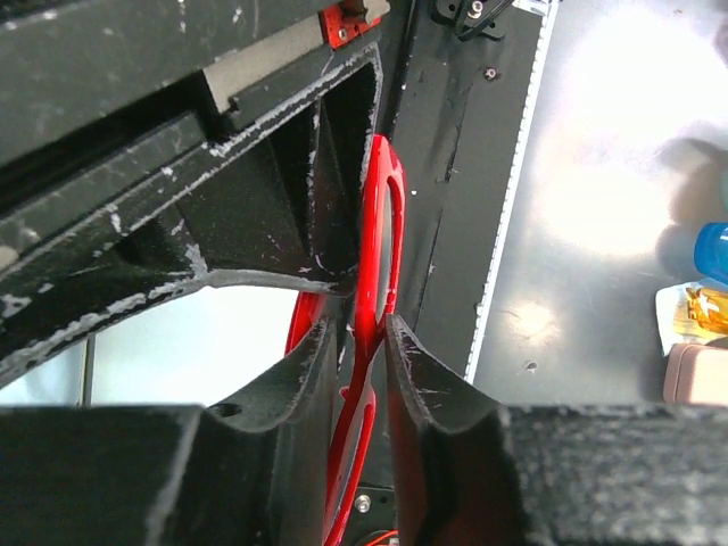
depth separation the surface at (172, 337) to the surface at (671, 24): 114 millimeters
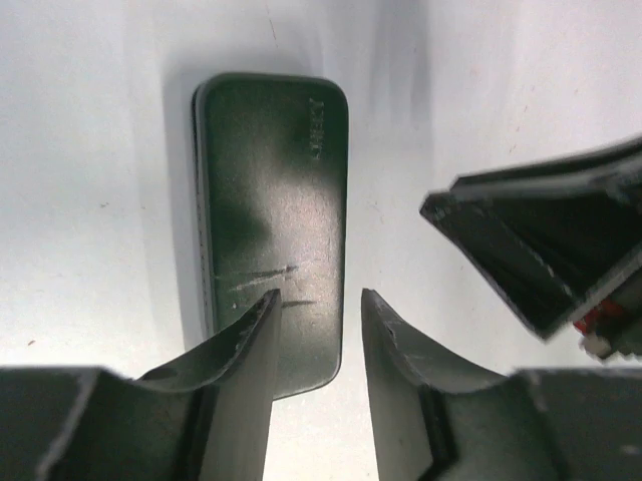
depth separation the surface at (570, 292) to the surface at (484, 252): 26 millimeters
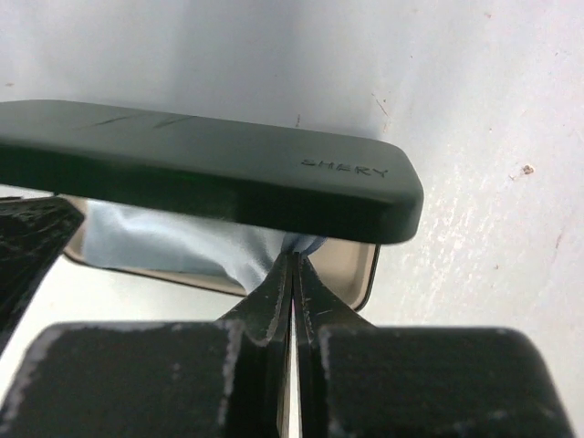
depth separation the surface at (36, 422) to the surface at (556, 359): 145 millimeters
